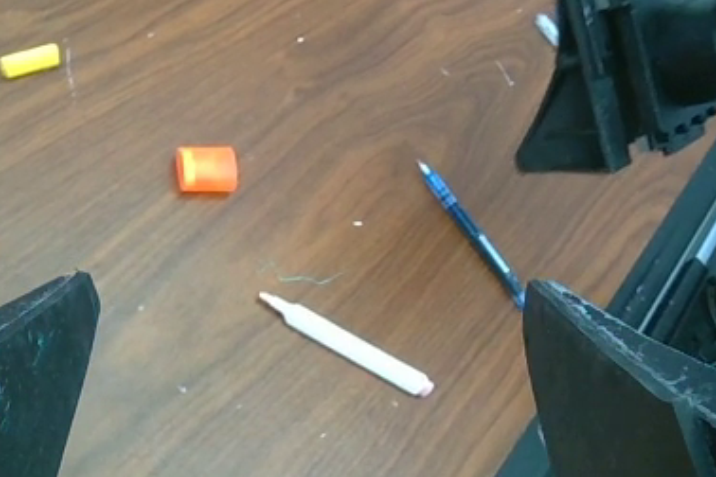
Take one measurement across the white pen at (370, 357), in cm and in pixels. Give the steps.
Physical span ≈ 11.3 cm
Opposite edges: (261, 297), (431, 391)
Apparent span = √((431 - 261)² + (391 - 297)²) = 194 px
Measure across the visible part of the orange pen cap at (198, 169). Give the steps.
Physical span ≈ 3.4 cm
Opposite edges: (177, 169), (237, 169)
Apparent span = 237 - 177 = 60 px
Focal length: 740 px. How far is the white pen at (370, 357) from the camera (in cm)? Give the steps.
Depth = focal length · physical span / apparent span = 740 · 11.3 / 194 = 43.1 cm
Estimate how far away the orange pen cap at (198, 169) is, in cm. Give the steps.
Depth = focal length · physical span / apparent span = 740 · 3.4 / 60 = 41.9 cm
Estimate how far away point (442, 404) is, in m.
0.431
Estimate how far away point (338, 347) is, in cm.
41.3
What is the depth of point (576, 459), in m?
0.115
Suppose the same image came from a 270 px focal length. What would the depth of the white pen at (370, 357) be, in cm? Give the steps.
Depth = focal length · physical span / apparent span = 270 · 11.3 / 194 = 15.7 cm
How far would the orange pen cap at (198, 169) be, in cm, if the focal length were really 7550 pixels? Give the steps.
Depth = focal length · physical span / apparent span = 7550 · 3.4 / 60 = 427.8 cm
